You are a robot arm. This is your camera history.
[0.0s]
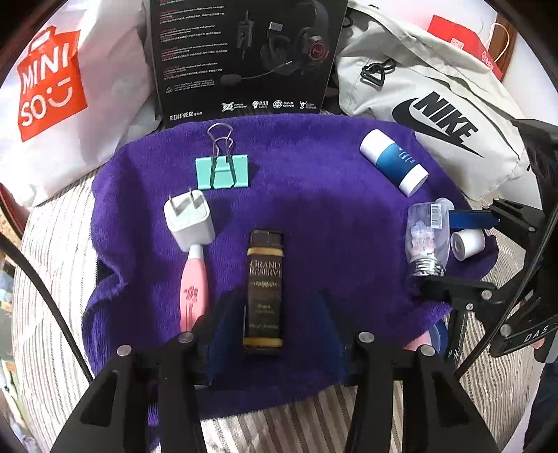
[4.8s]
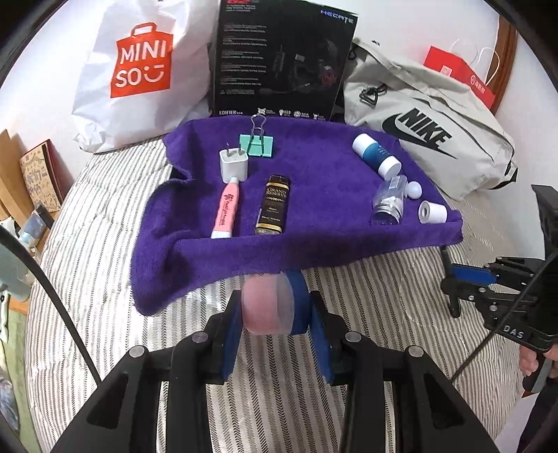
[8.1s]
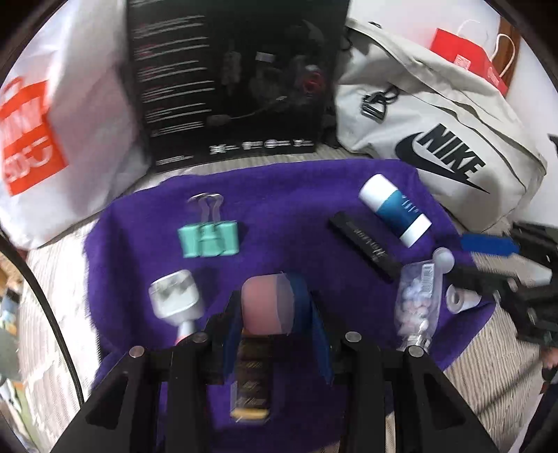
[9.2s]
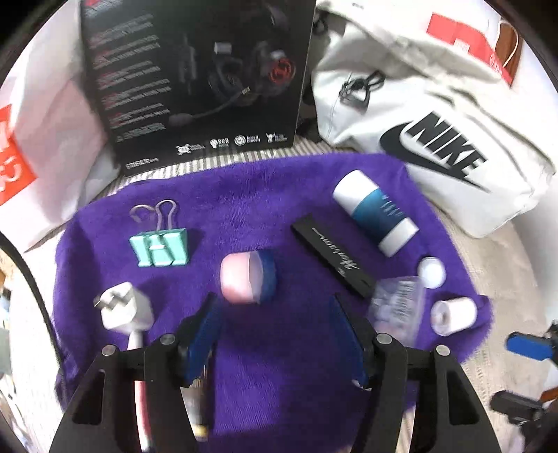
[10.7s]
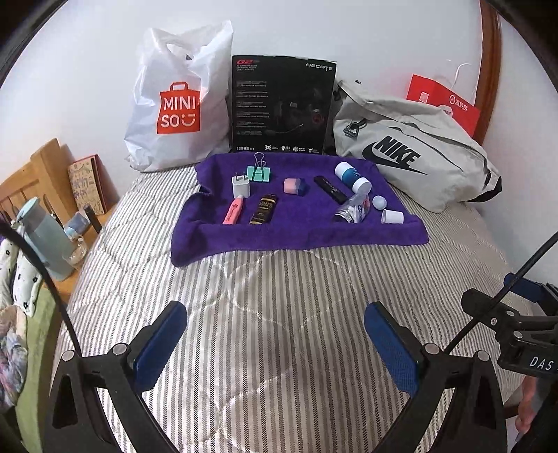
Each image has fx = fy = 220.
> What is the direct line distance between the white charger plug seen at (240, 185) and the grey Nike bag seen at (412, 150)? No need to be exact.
340 millimetres
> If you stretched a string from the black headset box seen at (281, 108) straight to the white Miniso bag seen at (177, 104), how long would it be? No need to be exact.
210 millimetres
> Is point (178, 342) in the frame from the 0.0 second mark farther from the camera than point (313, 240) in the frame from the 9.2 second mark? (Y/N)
N
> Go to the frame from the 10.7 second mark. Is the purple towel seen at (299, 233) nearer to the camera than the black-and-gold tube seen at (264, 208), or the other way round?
The purple towel
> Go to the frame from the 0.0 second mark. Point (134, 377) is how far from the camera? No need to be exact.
51 millimetres
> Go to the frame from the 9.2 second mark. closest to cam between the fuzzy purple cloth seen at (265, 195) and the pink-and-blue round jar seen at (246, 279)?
The pink-and-blue round jar
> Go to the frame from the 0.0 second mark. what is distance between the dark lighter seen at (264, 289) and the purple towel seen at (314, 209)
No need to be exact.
80 millimetres
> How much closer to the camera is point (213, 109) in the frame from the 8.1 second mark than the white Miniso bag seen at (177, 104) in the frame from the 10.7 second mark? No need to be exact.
118 millimetres
